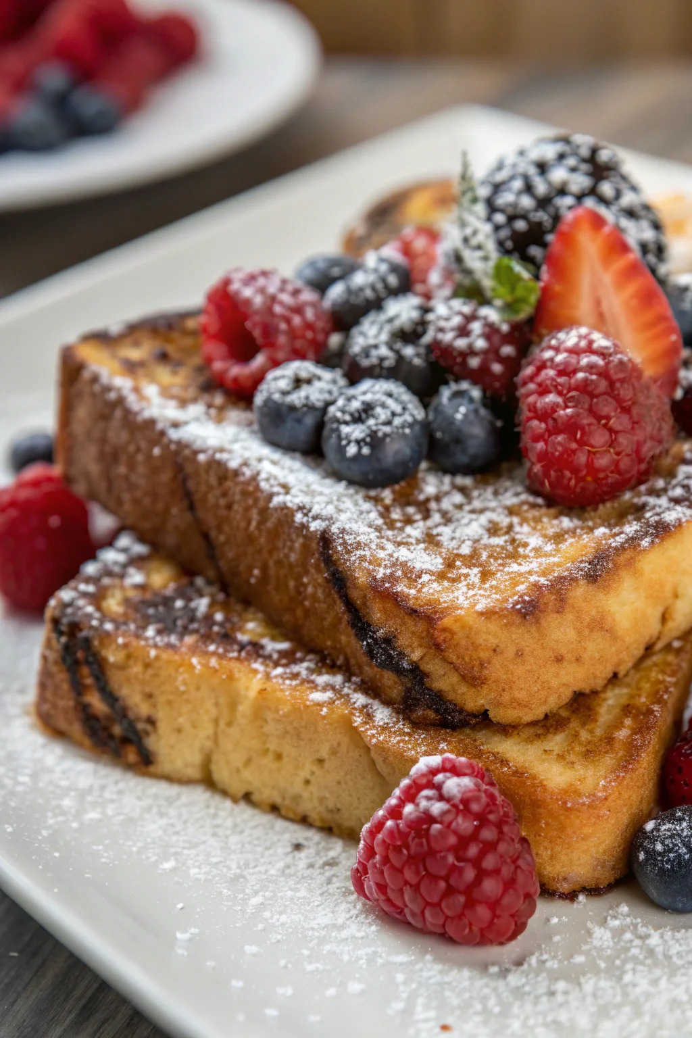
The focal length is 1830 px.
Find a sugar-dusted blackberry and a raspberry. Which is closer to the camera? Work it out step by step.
Sugar-dusted blackberry: at (563, 188), depth ≈ 27.0 cm
Raspberry: at (448, 855), depth ≈ 21.8 cm
Depths: 21.8 < 27.0
Closer to the camera: raspberry
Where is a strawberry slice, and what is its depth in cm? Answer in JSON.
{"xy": [607, 294], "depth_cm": 25.4}
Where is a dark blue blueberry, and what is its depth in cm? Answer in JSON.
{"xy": [374, 434], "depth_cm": 24.7}
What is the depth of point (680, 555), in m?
0.246
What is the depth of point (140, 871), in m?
0.238
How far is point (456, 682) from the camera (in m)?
0.236
